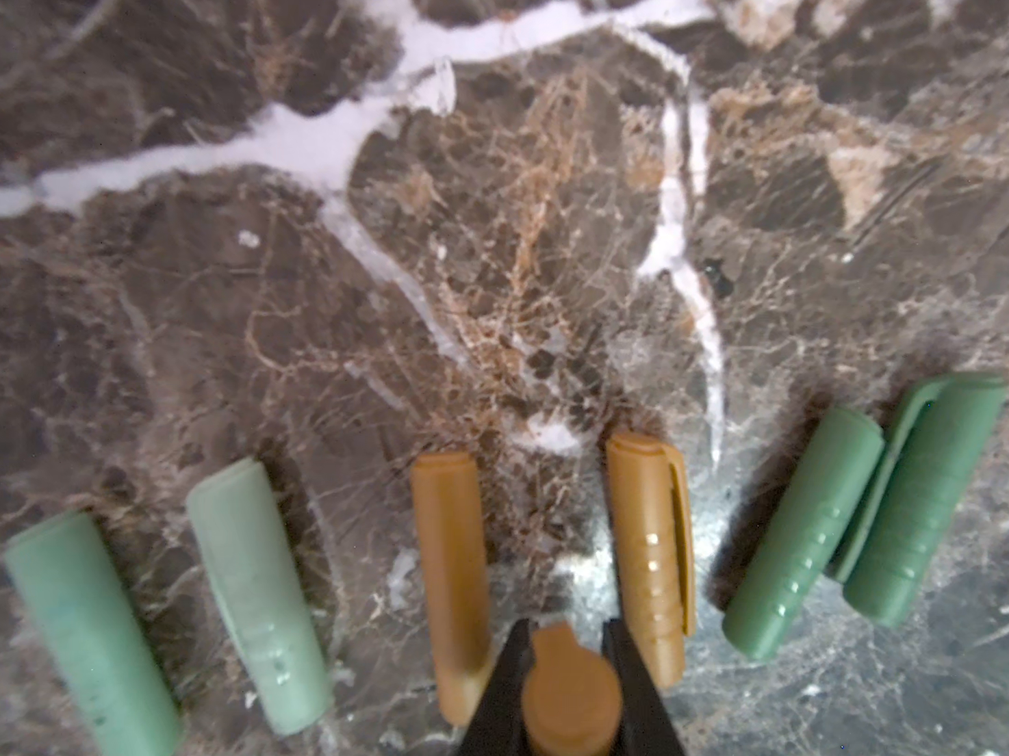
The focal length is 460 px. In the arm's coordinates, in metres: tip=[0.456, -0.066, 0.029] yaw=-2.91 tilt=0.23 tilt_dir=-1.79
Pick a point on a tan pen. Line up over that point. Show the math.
Tan pen: at (645, 463)
Spot straight below the gripper: (562, 585)
Gap right in the picture ≈ 0.015 m
Gap up in the picture ≈ 0.034 m
Picture right, in the arm's axes = (cos(yaw), sin(yaw)) = (cos(-2.91), sin(-2.91)) = (-0.973, -0.230)
Picture up, in the arm's axes = (-sin(yaw), cos(yaw)) = (0.230, -0.973)
Move = gap right * picture right + gap up * picture up = 0.015 * (-0.973, -0.230) + 0.034 * (0.230, -0.973) = (-0.007, -0.037) m
Target = tip + move = (0.456, -0.066) + (-0.007, -0.037) = (0.449, -0.103) m
Distance to move = sqrt((-0.007)^2 + (-0.037)^2) = 0.038 m
Already lined up (within 0.02 m)? 0.038 >= 0.02, so no
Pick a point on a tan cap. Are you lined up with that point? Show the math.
Tan cap: at (454, 580)
Spot straight below the gripper: (562, 585)
Gap right in the picture ≈ -0.023 m
Gap up in the picture ≈ 0.015 m
Picture right, in the arm's axes = (cos(yaw), sin(yaw)) = (cos(-2.91), sin(-2.91)) = (-0.973, -0.230)
Picture up, in the arm's axes = (-sin(yaw), cos(yaw)) = (0.230, -0.973)
Move = gap right * picture right + gap up * picture up = -0.023 * (-0.973, -0.230) + 0.015 * (0.230, -0.973) = (0.026, -0.009) m
Target = tip + move = (0.456, -0.066) + (0.026, -0.009) = (0.482, -0.075) m
Distance to move = sqrt(0.026^2 + (-0.009)^2) = 0.028 m
Lined up (within 0.02 m)? 0.028 >= 0.02, so no
